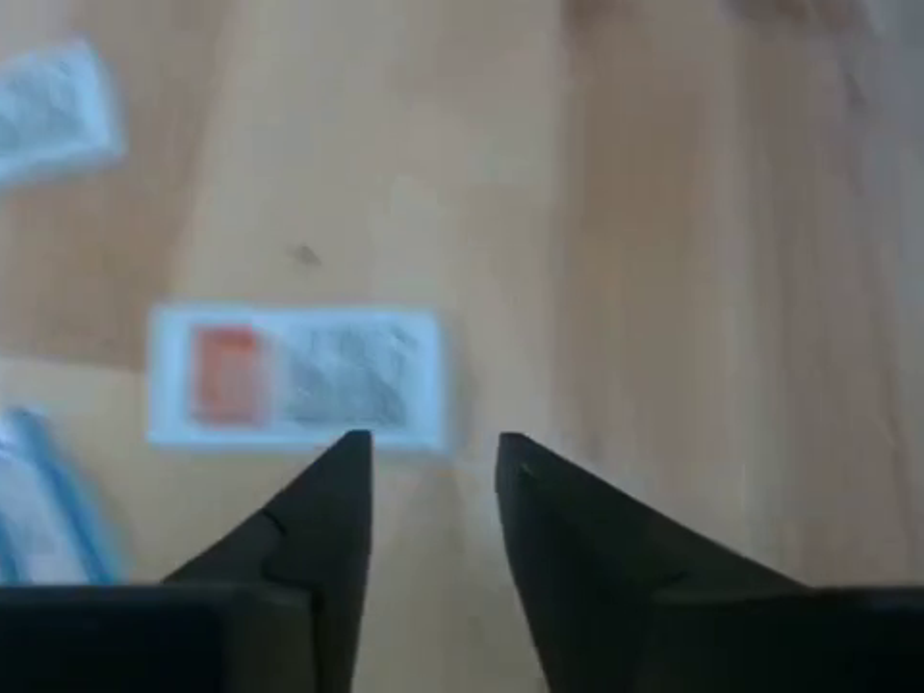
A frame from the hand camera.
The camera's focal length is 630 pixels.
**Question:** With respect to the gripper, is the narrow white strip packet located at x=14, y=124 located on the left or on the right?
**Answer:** Easy: left.

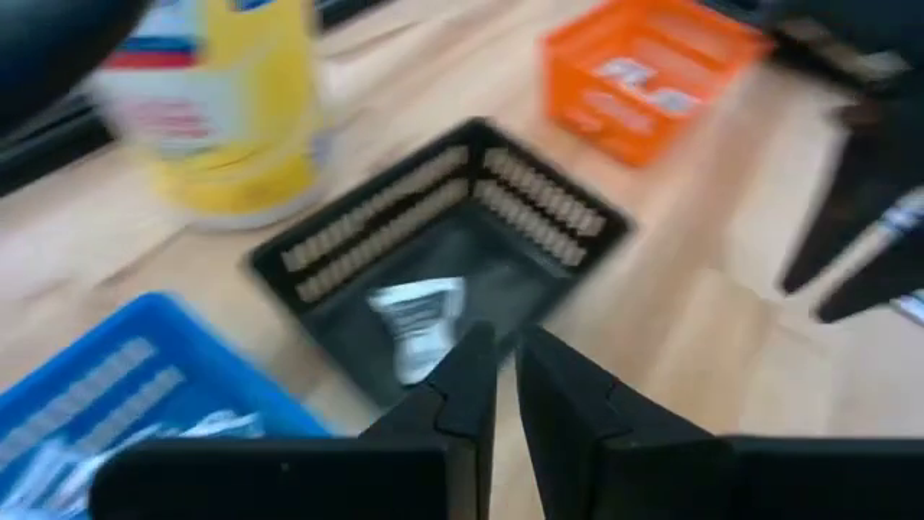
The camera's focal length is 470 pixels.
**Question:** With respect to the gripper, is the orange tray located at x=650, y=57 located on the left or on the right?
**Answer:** Easy: right.

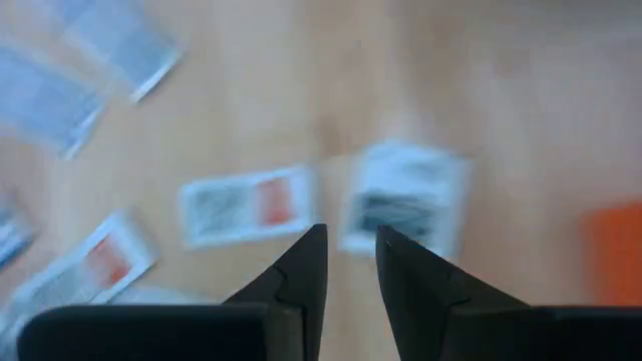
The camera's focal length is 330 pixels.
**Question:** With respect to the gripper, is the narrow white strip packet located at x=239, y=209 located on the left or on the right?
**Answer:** Easy: left.

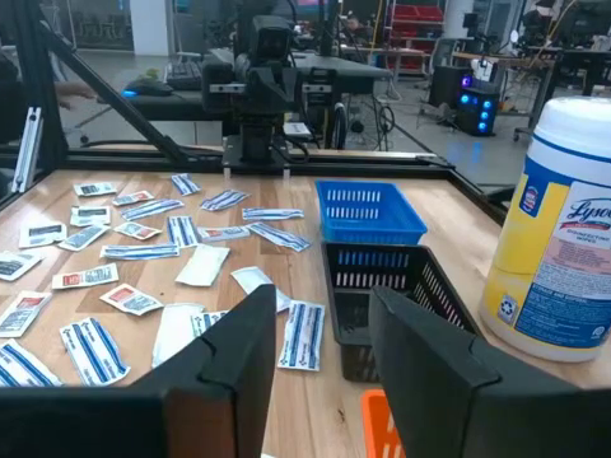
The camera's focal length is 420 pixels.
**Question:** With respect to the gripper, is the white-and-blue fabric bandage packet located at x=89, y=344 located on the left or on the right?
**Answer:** Easy: left.

